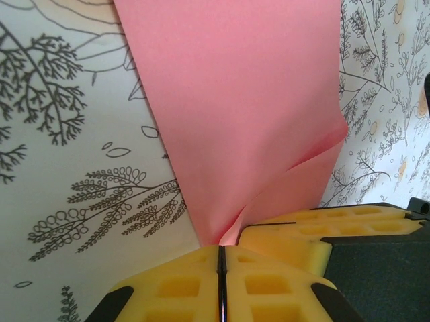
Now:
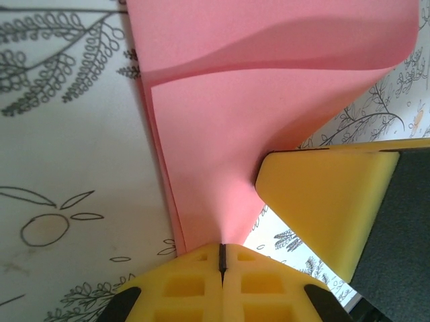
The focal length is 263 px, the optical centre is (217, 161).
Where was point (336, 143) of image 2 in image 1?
[331, 205]
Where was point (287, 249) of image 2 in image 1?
hidden
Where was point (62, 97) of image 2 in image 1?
[170, 221]
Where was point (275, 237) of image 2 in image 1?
hidden
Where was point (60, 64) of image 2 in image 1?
[171, 204]
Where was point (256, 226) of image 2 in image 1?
hidden
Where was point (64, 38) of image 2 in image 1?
[174, 191]
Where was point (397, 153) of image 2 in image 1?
moved
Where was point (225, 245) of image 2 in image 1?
on the gripper
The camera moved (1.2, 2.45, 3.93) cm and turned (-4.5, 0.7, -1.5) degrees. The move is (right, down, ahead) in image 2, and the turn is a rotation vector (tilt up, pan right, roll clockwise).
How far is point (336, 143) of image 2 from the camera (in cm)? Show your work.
Same point in image 1: (331, 205)
Lens distortion: small
With the camera's turn undone = (331, 205) rotated by (4.5, -0.7, 1.5) degrees = (325, 187)
Disparity in y = 187 - 143 = 44 px
Pixels from centre = 187 - 161 = 26 px
Depth = (focal length * move down - pixels from centre * move ahead) / disparity = (263 * 2.45 - 26 * 3.93) / 44 = (644.35 - 102.18) / 44 = 542.17 / 44 = 12.3 cm
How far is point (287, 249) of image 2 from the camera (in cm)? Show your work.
Same point in image 1: hidden, so can't triangulate
Depth by eye ~ 13.2 cm
